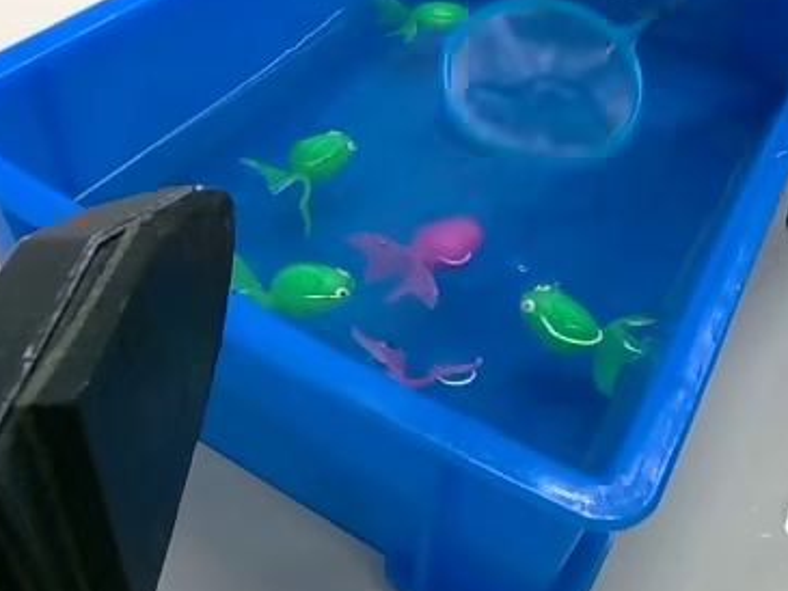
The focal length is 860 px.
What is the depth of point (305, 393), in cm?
17.3
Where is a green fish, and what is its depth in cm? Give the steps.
Pixel: (318, 158)
Opposite edges: (280, 193), (346, 134)
Apparent size = sqrt((346 - 280)**2 + (193 - 134)**2) = 89 px
Actual size ~ 3.1 cm
Depth = focal length * actual size / apparent size = 860 * 3.1 / 89 = 30.0 cm
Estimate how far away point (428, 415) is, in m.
0.159
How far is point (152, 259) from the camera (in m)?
0.071
